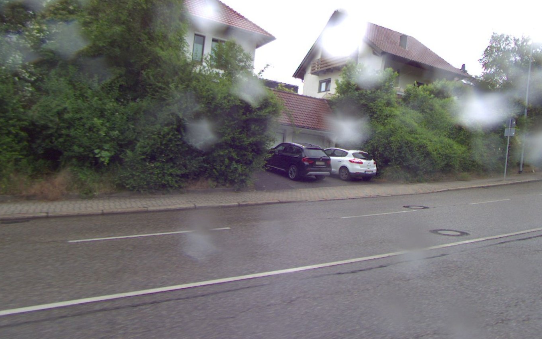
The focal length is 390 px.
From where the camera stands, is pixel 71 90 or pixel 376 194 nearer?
pixel 71 90

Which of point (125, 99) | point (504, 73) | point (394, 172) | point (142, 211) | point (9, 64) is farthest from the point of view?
point (504, 73)

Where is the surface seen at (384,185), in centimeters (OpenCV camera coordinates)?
(502, 65, 1731)

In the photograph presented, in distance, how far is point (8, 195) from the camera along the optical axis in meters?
10.8

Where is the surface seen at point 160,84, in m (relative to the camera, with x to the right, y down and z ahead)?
(-3.13, -2.33, 11.24)

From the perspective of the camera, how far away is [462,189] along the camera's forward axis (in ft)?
56.3

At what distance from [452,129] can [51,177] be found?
2056 cm

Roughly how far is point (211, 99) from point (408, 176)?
11.5 m

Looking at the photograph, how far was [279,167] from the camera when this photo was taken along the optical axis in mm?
18249

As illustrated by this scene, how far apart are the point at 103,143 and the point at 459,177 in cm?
1797

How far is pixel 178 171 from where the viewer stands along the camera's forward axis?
44.6 feet

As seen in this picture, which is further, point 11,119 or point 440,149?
point 440,149

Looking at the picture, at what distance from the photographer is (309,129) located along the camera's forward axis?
74.2ft

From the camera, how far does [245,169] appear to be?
14348 millimetres

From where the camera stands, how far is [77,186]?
11.7 meters

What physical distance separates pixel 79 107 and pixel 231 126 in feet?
15.3

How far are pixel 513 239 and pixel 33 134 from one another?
41.6 feet

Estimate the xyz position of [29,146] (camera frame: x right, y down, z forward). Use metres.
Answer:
(-7.16, -0.66, 11.91)

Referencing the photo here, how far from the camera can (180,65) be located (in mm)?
12356

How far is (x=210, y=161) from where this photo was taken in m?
13.9

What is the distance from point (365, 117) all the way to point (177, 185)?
40.1 feet

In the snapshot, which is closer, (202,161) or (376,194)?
(202,161)

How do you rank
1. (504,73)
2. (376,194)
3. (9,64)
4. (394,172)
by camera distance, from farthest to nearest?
(504,73), (394,172), (376,194), (9,64)
